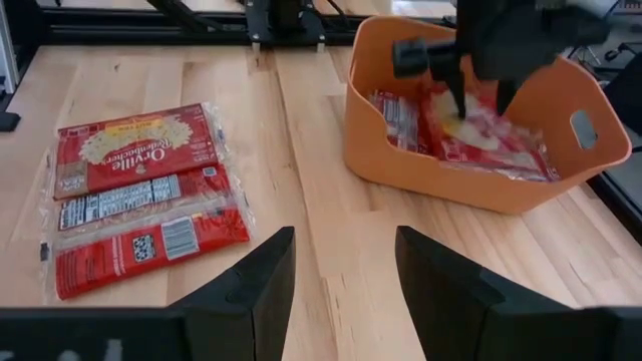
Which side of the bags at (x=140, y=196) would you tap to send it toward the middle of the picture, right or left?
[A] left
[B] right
A
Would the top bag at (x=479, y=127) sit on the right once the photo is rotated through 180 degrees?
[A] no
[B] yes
A
